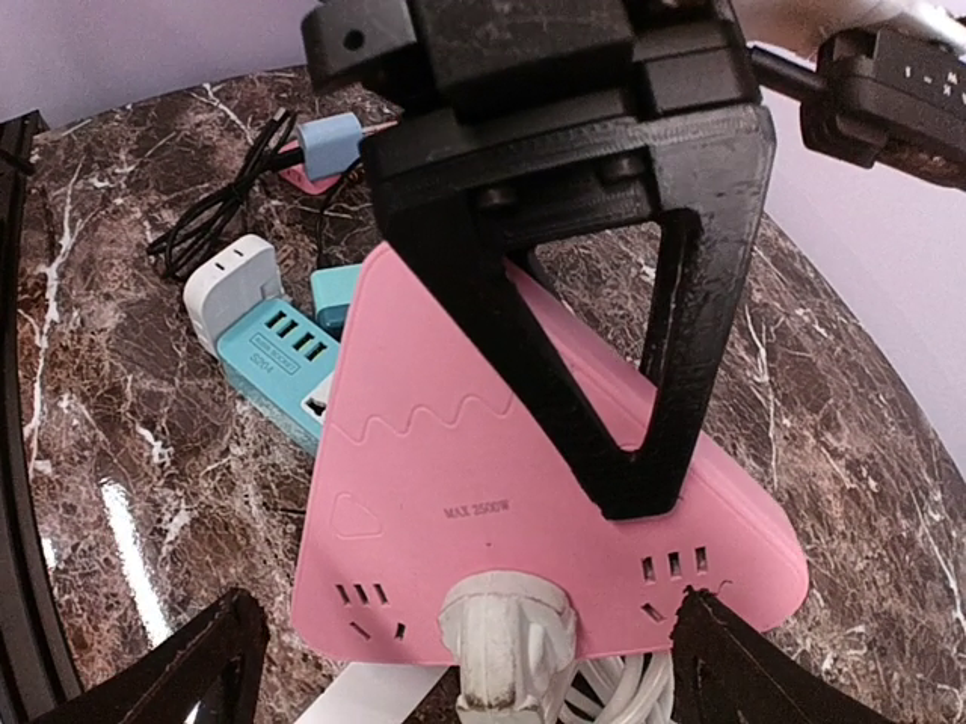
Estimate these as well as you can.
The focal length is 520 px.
In standard image coordinates, is the x value of the teal power strip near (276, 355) less than half the image width? yes
After a 180-degree roll of the camera about its lens axis, is the dirty white plug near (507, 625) pictured to the right or left of the teal power strip? left
A curtain is lowered over the photo from its top edge. Which of the dirty white plug or the teal power strip gets covered first? the teal power strip
Would the dirty white plug need a longer hook than the teal power strip to pull it in to the camera? no
